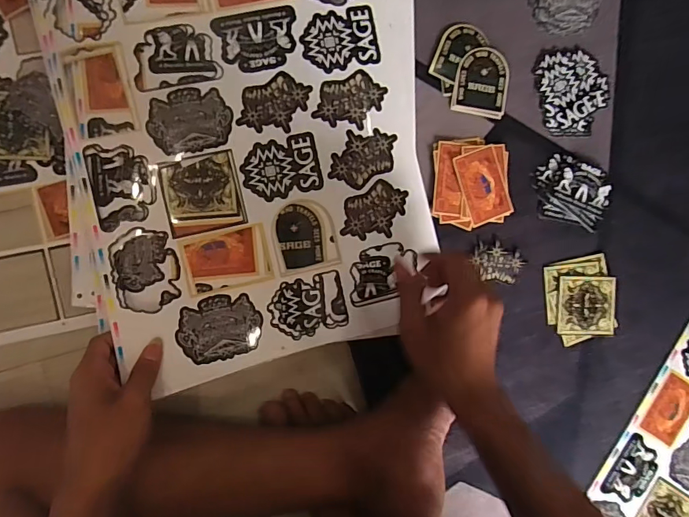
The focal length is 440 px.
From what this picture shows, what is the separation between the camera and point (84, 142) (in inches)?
15.24

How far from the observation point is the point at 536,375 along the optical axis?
53.1 cm

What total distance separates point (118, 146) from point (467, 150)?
36.2 cm

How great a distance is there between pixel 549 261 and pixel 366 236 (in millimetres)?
229

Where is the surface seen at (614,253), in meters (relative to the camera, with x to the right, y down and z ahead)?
(0.311, -0.006, 0.539)

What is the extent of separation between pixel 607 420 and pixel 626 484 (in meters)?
0.081

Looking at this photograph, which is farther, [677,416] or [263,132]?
[677,416]

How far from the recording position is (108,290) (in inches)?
15.10

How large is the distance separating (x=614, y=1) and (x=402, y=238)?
0.375 metres

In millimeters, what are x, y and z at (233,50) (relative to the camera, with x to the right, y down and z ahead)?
(-108, -200, 412)

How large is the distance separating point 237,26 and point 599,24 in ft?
1.344

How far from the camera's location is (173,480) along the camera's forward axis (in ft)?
1.265

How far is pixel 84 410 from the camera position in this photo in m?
0.311

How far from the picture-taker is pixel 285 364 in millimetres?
480

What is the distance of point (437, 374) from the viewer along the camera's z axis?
0.363 metres

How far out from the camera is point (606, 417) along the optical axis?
0.546 metres

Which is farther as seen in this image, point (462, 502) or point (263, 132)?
point (462, 502)

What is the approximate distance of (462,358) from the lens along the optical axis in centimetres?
35.6

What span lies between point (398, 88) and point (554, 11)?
216mm

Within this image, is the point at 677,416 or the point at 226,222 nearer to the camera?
the point at 226,222

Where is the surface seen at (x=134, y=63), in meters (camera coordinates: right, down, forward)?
(-0.196, -0.183, 0.393)
